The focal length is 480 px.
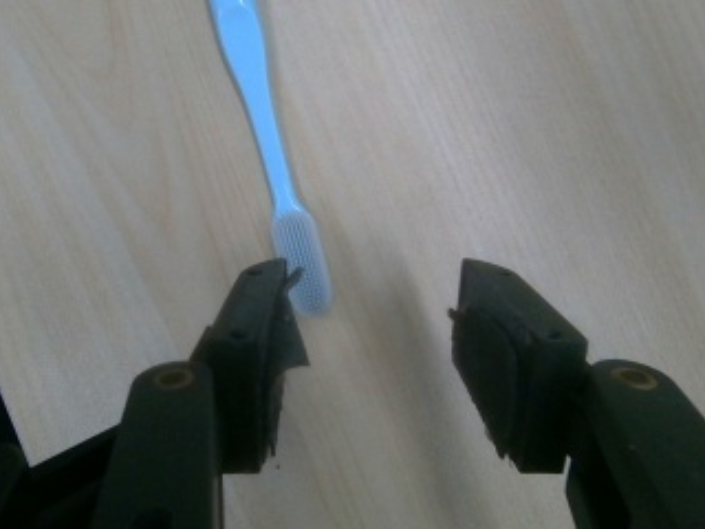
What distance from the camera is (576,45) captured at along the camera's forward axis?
0.141 m

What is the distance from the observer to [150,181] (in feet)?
0.453

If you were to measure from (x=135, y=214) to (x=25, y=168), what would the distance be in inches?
1.44

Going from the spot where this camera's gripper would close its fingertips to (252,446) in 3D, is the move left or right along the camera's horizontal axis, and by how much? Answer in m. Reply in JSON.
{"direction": "left", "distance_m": 0.018}

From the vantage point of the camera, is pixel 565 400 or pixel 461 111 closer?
pixel 565 400

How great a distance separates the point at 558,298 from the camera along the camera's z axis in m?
0.139

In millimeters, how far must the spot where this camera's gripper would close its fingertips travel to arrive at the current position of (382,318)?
28

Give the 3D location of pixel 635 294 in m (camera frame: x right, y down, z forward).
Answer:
(0.080, 0.008, 0.140)

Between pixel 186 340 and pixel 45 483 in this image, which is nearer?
pixel 45 483

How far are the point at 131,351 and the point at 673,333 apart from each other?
0.156 m

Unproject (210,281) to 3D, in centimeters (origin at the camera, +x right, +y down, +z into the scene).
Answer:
(-4.1, 0.5, 13.8)

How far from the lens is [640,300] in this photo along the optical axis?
0.458 feet

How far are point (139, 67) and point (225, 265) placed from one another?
0.212 feet

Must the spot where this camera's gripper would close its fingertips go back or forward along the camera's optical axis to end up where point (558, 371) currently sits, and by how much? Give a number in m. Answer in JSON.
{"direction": "back", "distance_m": 0.042}

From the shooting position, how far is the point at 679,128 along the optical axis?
0.463 feet

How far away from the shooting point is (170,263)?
0.138 metres

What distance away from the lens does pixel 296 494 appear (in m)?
0.137

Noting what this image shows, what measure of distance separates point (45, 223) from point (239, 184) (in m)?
0.059

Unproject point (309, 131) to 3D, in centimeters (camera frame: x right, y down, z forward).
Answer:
(-1.3, -3.9, 13.9)

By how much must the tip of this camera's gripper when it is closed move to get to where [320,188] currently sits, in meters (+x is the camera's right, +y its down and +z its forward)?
(-0.013, -0.029, 0.026)

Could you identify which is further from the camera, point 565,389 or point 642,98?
point 642,98

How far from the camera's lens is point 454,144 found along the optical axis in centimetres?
14.0

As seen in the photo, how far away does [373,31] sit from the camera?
0.459 feet

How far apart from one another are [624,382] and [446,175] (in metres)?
0.084

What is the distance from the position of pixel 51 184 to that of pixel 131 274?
0.036 meters
